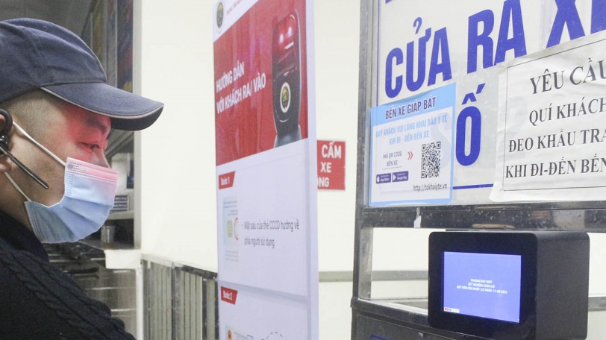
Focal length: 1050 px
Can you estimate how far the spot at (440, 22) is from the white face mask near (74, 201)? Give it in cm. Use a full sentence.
The segment joining the white face mask near (74, 201) and the spot at (440, 22) has a length of 57.4 cm.
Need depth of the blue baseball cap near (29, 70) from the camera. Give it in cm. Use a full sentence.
The range from the camera to the blue baseball cap near (29, 70) is 128.7 cm.
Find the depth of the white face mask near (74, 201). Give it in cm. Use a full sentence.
The range from the camera to the white face mask near (74, 201) is 140.1 cm.
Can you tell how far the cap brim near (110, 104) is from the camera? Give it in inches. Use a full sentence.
In this image, the depth of the cap brim near (110, 104) is roughly 52.4 in.
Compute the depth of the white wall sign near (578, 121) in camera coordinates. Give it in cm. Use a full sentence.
Along the camera's viewing axis, the white wall sign near (578, 121) is 126.3 cm out.
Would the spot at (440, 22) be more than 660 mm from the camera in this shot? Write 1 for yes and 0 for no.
1
